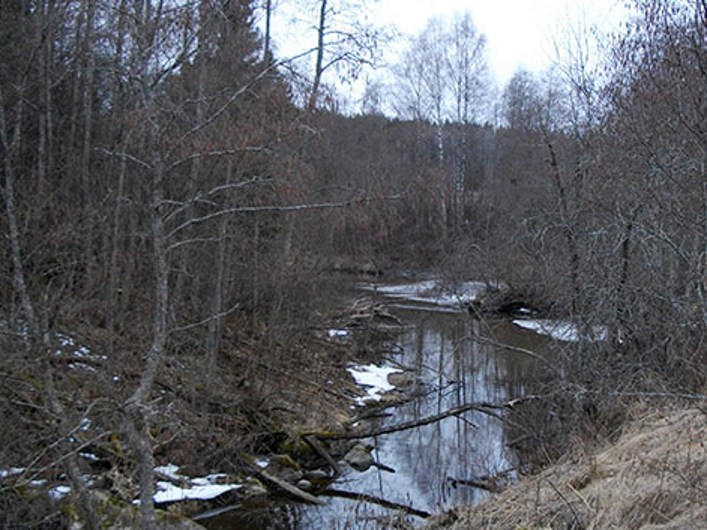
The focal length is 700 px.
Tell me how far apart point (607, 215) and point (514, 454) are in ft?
14.7

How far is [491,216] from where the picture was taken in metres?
28.8

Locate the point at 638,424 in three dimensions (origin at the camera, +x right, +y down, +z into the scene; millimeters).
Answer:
(4118, 2294, 9520)

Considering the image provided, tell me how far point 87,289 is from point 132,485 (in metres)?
3.75

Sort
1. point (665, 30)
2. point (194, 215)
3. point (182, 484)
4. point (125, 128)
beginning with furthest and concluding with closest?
1. point (194, 215)
2. point (182, 484)
3. point (125, 128)
4. point (665, 30)

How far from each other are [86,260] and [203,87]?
617 cm

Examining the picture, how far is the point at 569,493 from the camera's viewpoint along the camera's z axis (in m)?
7.08

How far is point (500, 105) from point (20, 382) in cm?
3477

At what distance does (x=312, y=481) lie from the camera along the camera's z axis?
1160 cm

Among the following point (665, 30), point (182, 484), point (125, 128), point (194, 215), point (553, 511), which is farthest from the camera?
point (194, 215)

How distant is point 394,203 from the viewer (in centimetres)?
812

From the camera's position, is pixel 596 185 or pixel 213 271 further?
pixel 213 271

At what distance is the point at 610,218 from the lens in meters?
10.5

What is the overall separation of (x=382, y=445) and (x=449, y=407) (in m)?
2.26

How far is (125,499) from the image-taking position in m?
9.71

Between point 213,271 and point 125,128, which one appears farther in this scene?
point 213,271

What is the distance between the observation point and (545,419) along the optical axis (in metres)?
11.7

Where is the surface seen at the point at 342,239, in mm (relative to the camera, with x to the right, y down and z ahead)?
(-277, -779, 22393)

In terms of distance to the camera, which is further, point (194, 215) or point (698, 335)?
point (194, 215)

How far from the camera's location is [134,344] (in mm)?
13408

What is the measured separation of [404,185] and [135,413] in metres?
3.75

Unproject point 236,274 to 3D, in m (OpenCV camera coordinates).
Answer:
(-2.71, 0.24, 16.93)

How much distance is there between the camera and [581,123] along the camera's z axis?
558 inches
